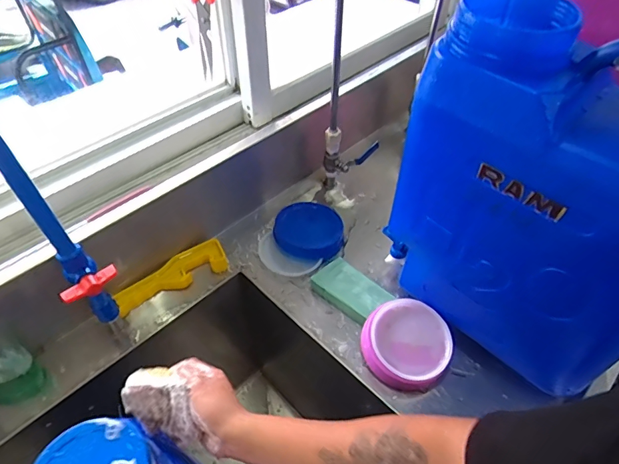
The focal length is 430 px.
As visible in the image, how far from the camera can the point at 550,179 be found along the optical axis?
0.40 m

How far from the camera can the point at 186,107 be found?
0.76 meters

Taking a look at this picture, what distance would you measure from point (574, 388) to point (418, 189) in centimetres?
31.2

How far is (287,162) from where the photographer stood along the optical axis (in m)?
0.82

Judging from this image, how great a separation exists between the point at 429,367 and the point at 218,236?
1.345 feet

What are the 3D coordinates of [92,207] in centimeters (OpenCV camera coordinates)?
(-34.1, -3.9, 67.8)

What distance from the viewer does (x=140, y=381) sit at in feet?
1.60

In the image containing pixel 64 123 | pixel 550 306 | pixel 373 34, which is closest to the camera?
pixel 550 306

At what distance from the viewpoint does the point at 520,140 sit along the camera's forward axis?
407mm

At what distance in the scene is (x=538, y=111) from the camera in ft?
1.28

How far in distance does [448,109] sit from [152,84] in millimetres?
1301

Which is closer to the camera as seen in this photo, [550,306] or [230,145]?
[550,306]

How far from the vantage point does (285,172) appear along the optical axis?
82.4 centimetres

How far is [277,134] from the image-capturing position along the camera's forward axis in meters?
0.79

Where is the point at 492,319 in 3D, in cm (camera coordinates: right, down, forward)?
(22.9, 11.0, 54.1)

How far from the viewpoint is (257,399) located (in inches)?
36.49

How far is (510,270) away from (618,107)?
18.9cm

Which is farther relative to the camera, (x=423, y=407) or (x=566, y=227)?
(x=423, y=407)

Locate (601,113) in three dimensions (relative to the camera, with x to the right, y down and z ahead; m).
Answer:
(0.276, -0.112, 0.409)

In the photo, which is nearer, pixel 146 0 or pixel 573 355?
pixel 573 355

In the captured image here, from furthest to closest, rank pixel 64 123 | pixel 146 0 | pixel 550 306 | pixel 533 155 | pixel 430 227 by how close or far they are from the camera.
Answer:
pixel 146 0
pixel 64 123
pixel 430 227
pixel 550 306
pixel 533 155

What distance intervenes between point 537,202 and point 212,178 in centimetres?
51.3

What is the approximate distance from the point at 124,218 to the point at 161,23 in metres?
1.98
